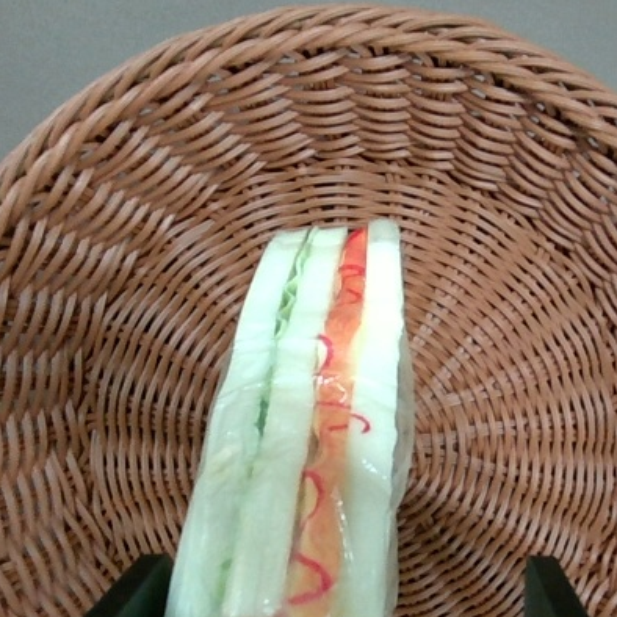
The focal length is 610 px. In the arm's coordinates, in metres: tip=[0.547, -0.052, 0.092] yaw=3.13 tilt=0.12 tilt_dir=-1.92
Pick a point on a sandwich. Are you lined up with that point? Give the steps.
Sandwich: pixel (313, 458)
Where the gripper would land: (353, 565)
Offset right in the image ≈ -0.008 m
Offset up in the image ≈ 0.033 m
Image right, in the arm's axes = (cos(yaw), sin(yaw)) = (cos(3.13), sin(3.13)) = (-1.000, 0.012)
Image up, in the arm's axes = (-sin(yaw), cos(yaw)) = (-0.012, -1.000)
Move = offset right * image right + offset up * image up = -0.008 * (-1.000, 0.012) + 0.033 * (-0.012, -1.000) = (0.008, -0.033) m
Goal = tip + move = (0.547, -0.052) + (0.008, -0.033) = (0.555, -0.085) m
Distance to move = sqrt(0.008^2 + (-0.033)^2) = 0.034 m
Lined up (within 0.02 m)? 0.034 >= 0.02, so no
